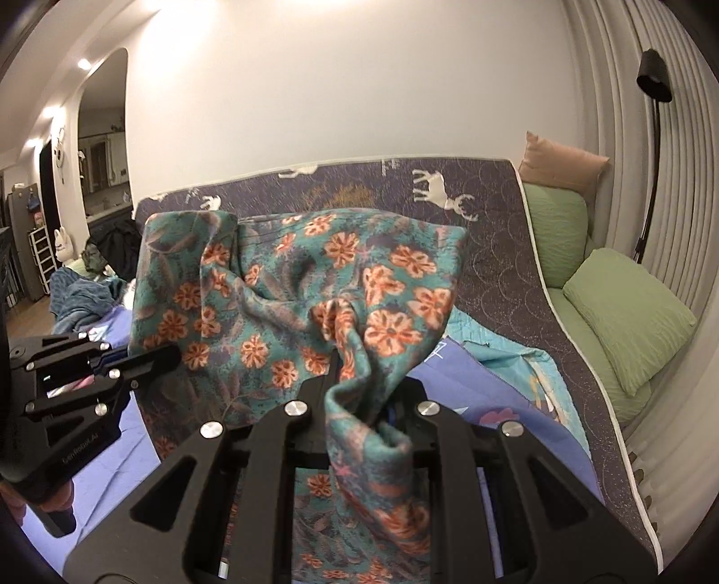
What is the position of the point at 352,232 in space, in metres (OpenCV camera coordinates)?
(-0.004, -0.028, 0.144)

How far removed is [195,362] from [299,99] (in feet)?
4.132

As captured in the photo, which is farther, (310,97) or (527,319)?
(310,97)

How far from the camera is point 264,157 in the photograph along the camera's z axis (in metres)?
1.140

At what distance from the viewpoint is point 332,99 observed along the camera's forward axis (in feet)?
3.307

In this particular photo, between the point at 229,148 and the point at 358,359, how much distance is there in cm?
142.2

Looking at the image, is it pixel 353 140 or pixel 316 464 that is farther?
pixel 353 140

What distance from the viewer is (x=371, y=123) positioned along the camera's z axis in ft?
3.367

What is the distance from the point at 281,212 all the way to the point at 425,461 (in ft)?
3.552

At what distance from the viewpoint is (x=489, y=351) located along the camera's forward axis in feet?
1.753

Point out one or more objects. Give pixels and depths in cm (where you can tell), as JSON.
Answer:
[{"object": "dark deer-print mattress", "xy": [494, 216], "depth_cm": 88.5}, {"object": "black floor lamp", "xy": [652, 90]}]

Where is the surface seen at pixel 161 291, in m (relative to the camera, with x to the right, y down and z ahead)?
(-0.121, 0.004, 0.137)

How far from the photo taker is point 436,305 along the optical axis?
10.8 cm

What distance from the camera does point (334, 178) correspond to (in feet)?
3.391

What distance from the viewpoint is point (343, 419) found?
71mm

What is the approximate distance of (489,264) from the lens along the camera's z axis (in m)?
0.832

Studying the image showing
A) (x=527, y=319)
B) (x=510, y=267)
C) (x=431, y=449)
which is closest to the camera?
(x=431, y=449)

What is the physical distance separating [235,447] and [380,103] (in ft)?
4.052
